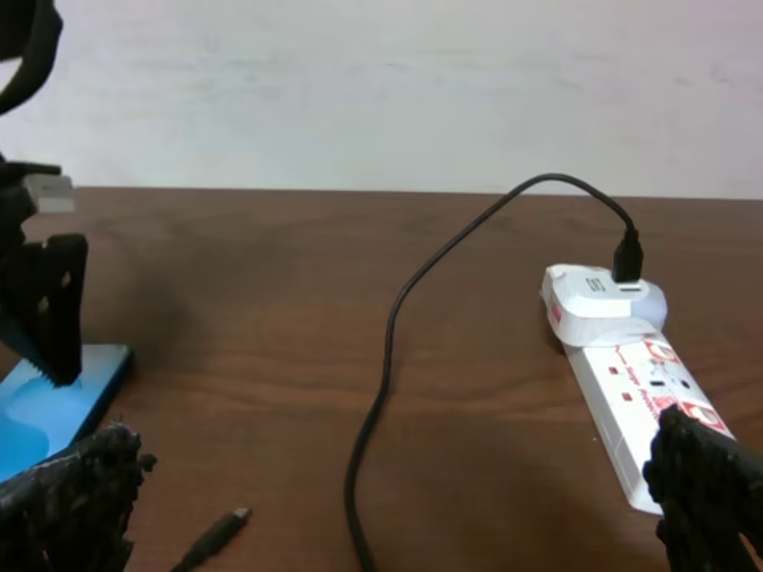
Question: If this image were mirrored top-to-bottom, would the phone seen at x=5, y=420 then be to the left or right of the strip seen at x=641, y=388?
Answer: left

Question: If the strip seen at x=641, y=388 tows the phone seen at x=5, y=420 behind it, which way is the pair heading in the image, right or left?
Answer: right

